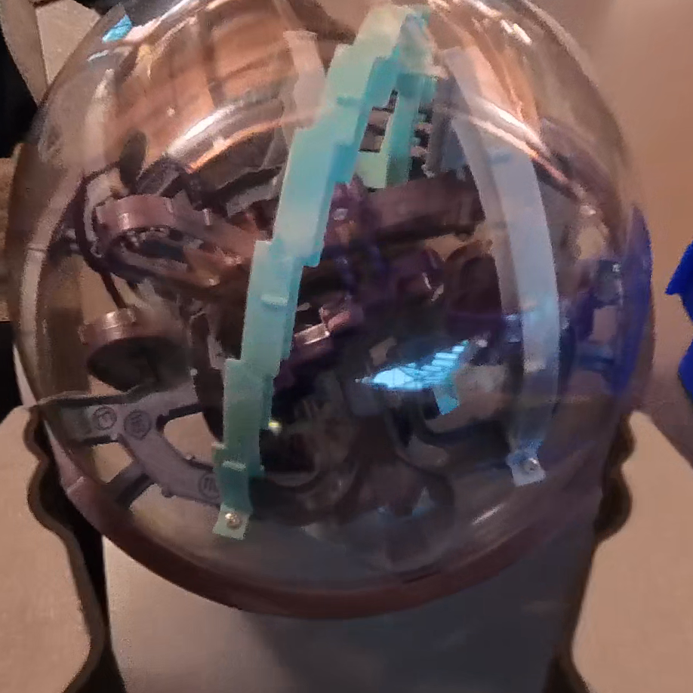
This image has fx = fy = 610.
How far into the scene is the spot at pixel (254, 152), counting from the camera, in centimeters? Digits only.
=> 11.5
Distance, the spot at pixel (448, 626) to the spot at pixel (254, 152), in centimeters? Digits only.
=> 15.8
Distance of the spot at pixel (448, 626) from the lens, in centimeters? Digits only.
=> 19.1
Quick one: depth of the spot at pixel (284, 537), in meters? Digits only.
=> 0.116
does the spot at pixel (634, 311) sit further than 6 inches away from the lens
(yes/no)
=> No.
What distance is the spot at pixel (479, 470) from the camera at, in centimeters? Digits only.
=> 11.6
